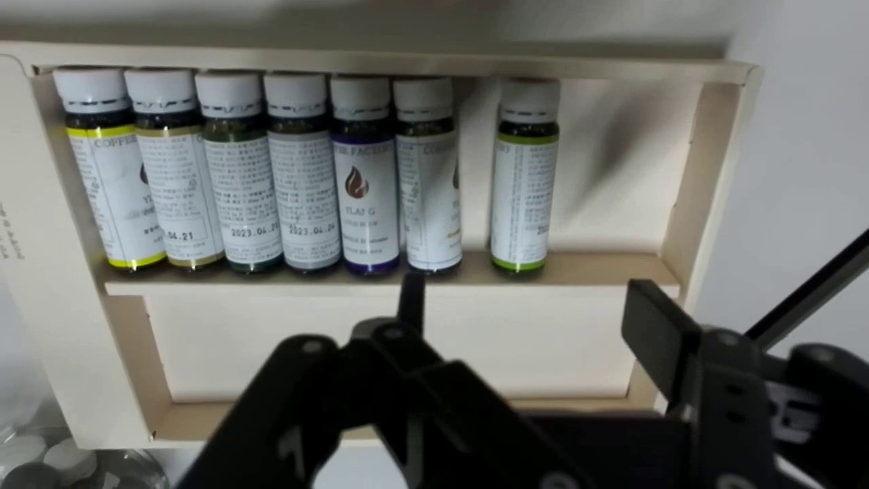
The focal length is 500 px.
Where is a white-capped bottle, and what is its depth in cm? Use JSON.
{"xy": [426, 136], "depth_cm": 18.2}
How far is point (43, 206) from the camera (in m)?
0.185
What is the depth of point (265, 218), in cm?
19.8
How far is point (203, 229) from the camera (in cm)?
19.7
